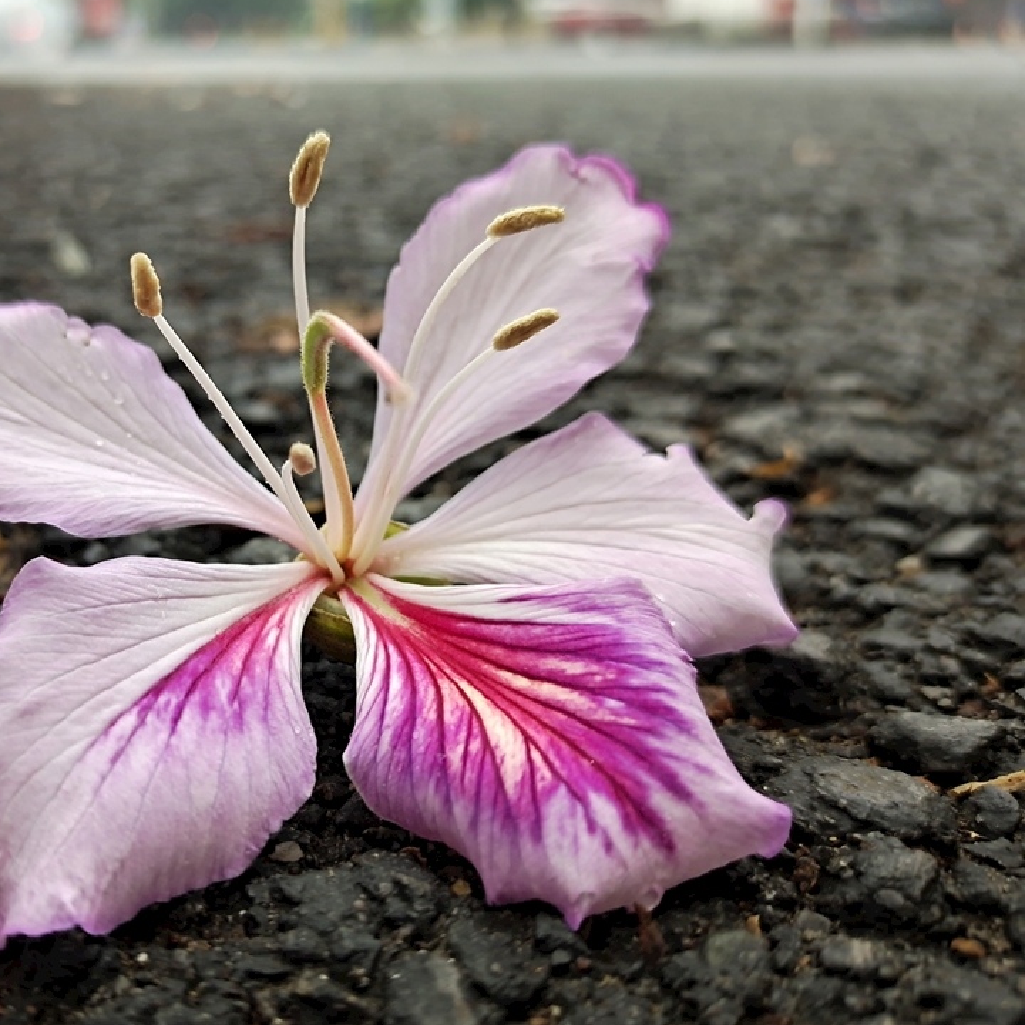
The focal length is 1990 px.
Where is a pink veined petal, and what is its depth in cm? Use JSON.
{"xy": [27, 416], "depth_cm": 18.0}
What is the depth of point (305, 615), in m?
0.17
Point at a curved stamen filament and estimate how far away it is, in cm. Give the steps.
Position in the image: (412, 434)
Edges: (359, 573), (511, 211)
Apparent size = sqrt((511 - 359)**2 + (573 - 211)**2) = 393 px
Actual size ~ 3.5 cm
Depth = focal length * actual size / apparent size = 1990 * 3.5 / 393 = 17.7 cm
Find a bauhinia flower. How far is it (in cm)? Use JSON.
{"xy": [429, 607], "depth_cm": 17.0}
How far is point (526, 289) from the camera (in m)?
0.19
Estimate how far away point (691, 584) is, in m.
0.17
